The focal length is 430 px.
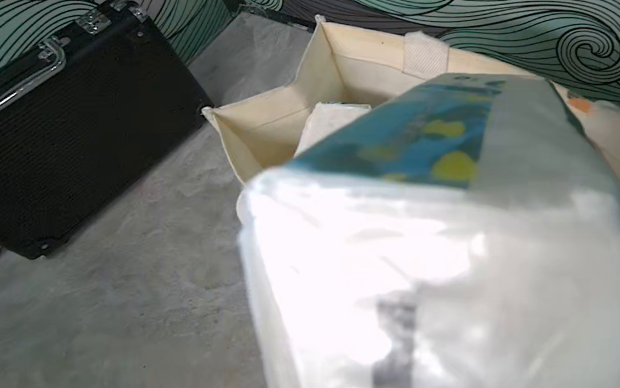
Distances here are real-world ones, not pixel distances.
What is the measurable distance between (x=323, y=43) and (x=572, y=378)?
0.355 m

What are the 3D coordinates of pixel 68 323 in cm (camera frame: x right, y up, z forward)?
(-28.4, -14.3, 68.1)

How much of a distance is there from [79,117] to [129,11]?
14.2 cm

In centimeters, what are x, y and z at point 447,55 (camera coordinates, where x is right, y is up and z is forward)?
(10.8, 10.3, 32.3)

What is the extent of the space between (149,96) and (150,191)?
0.135 meters

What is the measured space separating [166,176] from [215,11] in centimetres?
36.2

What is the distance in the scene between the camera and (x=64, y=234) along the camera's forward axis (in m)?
0.749

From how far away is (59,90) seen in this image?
61.8 cm

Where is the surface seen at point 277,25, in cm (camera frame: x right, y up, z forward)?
(-6.0, 30.5, 85.4)

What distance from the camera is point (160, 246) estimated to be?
2.284 ft

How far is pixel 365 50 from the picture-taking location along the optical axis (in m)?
0.364

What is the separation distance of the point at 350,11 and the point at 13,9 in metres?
0.472

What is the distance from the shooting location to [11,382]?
666 mm

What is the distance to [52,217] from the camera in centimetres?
71.9

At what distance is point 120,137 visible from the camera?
27.85 inches

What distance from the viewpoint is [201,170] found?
0.742 metres

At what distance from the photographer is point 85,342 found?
661 millimetres
